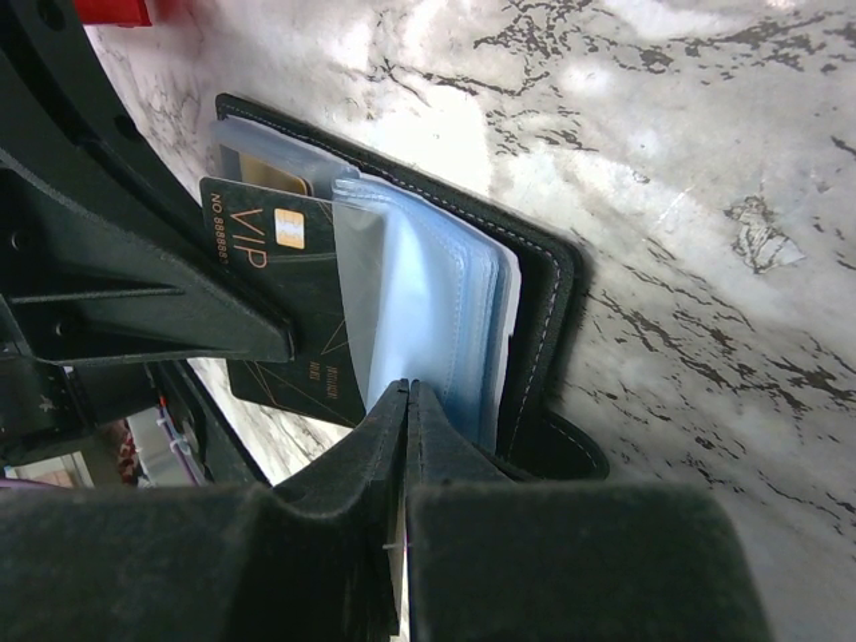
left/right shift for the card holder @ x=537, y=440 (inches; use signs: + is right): +1.2
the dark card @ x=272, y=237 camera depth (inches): 5.9
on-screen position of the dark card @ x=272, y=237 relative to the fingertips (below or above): above
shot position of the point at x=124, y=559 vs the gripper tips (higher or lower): lower
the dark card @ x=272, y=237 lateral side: left
